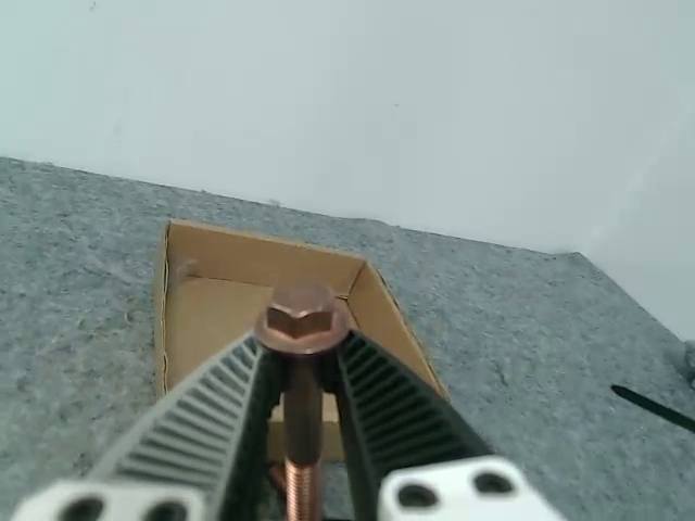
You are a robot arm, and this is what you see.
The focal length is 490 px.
Which would the camera see as farther away: point (460, 439) or point (169, 174)?
Answer: point (169, 174)
How far off is the copper bolt at (297, 359) from whoever took this picture?
Answer: 114 mm
Give me the depth of point (606, 110).
Answer: 716 mm
Determine the distance from the copper bolt at (297, 359) to point (460, 439).
Answer: 42 mm
